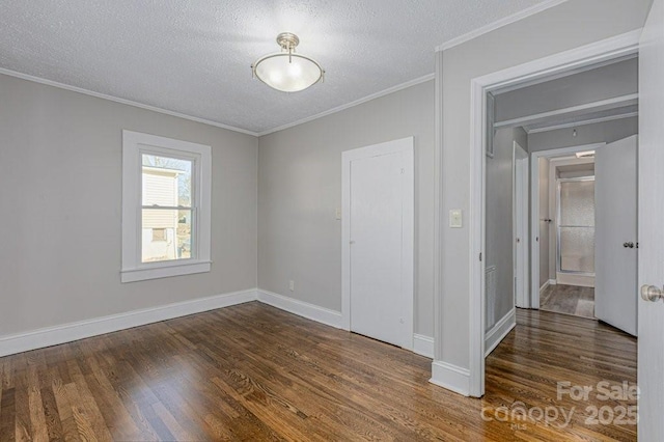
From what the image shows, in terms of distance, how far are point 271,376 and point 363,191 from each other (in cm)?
199

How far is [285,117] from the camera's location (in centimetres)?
411

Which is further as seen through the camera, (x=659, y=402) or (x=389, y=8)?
(x=389, y=8)

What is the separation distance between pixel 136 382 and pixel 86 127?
2.62 metres

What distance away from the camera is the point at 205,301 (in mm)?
4301

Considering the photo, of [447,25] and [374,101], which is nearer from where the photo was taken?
[447,25]

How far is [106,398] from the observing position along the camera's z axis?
2.19 m

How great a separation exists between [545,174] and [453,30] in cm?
490

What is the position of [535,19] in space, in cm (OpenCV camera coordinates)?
(128, -127, 201)

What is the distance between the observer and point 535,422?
6.38 feet

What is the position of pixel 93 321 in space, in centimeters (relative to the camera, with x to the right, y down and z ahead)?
(-251, 105, 337)

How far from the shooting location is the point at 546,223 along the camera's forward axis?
245 inches

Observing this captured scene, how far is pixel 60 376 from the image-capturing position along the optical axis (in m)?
2.51

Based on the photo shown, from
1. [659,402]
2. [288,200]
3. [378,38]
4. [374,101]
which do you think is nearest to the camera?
[659,402]

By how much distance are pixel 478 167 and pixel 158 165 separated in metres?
3.61

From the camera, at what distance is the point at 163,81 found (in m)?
3.06

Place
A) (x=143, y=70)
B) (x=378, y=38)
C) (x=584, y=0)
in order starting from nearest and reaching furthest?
(x=584, y=0)
(x=378, y=38)
(x=143, y=70)

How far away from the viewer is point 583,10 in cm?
184

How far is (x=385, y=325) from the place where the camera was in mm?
3260

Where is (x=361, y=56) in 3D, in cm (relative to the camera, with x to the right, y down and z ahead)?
(24, -134, 260)

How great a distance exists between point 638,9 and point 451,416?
8.22ft

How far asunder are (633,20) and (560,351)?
2.69 metres

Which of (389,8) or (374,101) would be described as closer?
(389,8)
